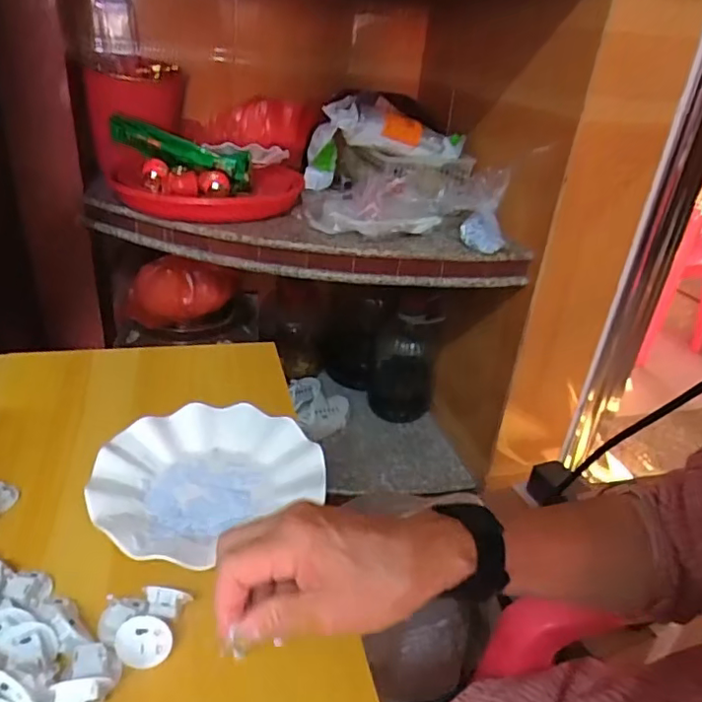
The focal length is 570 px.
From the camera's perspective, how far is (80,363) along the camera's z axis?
2.154 ft

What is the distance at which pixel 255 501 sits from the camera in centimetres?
47.3

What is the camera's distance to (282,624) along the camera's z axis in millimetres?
311

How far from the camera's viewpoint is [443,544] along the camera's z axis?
1.032 ft

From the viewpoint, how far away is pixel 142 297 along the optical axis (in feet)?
3.585

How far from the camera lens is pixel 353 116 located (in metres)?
1.033

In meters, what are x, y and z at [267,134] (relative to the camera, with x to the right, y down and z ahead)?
(-0.187, -0.486, 1.285)

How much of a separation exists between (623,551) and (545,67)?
2.772 feet

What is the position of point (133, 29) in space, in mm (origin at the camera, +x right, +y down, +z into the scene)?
(-489, -724, 1287)

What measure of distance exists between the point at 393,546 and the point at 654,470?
4.275 feet

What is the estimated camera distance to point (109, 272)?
4.052 feet

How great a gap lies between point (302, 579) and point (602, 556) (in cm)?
19.5

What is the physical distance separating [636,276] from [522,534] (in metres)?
0.840

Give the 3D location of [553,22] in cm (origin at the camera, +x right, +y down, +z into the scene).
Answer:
(37.7, -61.2, 106.5)

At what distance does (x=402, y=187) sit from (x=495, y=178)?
15.2 centimetres

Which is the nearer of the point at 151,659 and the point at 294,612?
the point at 294,612

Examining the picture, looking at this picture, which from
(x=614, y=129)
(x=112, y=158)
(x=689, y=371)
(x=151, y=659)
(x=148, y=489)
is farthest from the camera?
(x=689, y=371)

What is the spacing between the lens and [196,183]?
1.024m

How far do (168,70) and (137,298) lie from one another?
51.1 centimetres

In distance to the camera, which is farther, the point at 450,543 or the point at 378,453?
the point at 378,453

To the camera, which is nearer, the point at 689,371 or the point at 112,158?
the point at 112,158

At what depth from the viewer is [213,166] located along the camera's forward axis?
104.0cm

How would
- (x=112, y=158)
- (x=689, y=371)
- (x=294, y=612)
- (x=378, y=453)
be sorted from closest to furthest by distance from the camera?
1. (x=294, y=612)
2. (x=112, y=158)
3. (x=378, y=453)
4. (x=689, y=371)
